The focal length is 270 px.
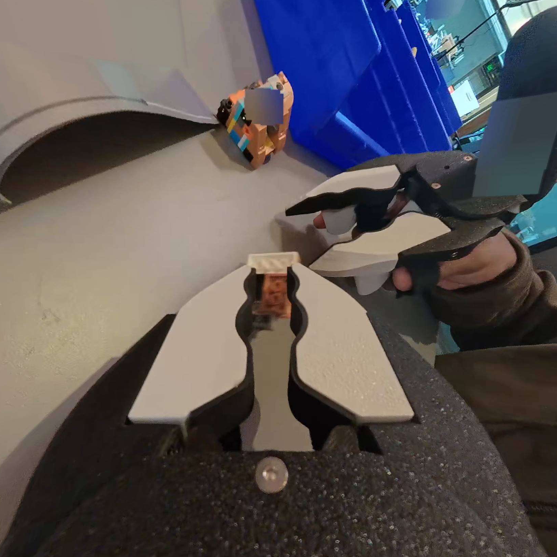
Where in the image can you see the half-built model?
(258,127)

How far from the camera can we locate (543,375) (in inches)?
10.29

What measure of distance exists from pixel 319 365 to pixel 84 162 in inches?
5.70

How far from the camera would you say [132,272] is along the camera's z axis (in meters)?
0.13

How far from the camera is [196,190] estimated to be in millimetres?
178

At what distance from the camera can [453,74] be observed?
4919mm

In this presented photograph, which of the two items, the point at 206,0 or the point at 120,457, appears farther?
the point at 206,0

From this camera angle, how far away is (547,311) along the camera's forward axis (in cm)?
32.6

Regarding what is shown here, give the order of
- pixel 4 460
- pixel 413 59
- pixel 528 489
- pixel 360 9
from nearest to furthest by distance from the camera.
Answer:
pixel 4 460 → pixel 528 489 → pixel 360 9 → pixel 413 59

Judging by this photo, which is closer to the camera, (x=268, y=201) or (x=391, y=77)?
(x=268, y=201)

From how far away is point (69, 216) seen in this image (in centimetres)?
12.1

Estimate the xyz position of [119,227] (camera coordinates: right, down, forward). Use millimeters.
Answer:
(-79, -25, 135)

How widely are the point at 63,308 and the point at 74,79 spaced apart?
8.3 centimetres

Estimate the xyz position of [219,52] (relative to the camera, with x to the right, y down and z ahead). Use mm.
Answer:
(-53, -202, 252)

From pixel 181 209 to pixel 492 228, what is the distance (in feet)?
0.64

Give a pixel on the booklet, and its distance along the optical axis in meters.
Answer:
(53,113), 0.087 meters

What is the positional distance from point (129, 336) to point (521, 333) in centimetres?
43.4

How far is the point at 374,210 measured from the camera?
0.768ft

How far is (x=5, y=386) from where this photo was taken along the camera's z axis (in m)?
0.09
